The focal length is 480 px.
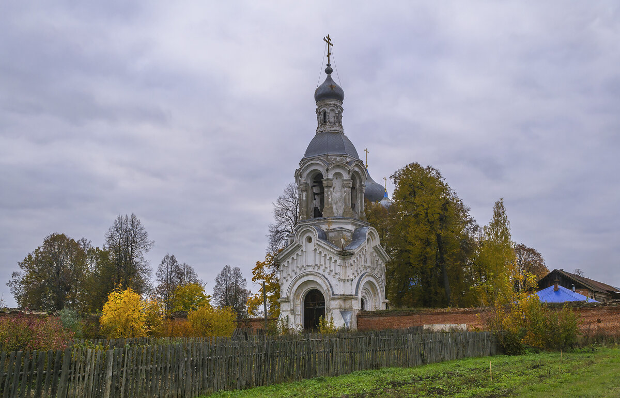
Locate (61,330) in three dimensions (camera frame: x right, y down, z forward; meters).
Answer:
(-6.28, 3.31, 12.05)

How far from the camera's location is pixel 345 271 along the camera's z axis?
79.2 feet

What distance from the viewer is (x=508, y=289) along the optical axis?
2327 centimetres

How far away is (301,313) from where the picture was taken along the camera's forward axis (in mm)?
25250

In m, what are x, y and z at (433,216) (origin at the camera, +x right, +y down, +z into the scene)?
(7.25, 1.00, 28.12)

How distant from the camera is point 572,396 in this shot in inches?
370

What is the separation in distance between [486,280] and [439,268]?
11.1 ft

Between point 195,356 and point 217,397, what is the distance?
0.97m

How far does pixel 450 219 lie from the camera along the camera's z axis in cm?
2845

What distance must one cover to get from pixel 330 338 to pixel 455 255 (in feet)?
59.0

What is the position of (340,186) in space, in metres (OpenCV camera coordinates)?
(1.72, -0.72, 26.72)

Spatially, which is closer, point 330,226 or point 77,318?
point 77,318

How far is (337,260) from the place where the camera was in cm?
2423

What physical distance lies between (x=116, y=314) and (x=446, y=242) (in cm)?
1876

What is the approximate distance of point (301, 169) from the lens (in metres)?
27.6

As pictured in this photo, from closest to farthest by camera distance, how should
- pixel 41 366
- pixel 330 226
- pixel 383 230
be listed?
pixel 41 366, pixel 330 226, pixel 383 230

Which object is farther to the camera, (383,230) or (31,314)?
(383,230)

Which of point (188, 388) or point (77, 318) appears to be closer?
point (188, 388)

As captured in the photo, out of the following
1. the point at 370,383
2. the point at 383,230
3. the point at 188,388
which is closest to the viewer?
the point at 188,388

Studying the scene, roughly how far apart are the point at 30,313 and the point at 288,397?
11.6 m

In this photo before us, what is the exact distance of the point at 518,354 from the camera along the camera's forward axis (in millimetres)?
17422

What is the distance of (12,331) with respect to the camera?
10016 mm

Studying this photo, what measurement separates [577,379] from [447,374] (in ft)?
10.1
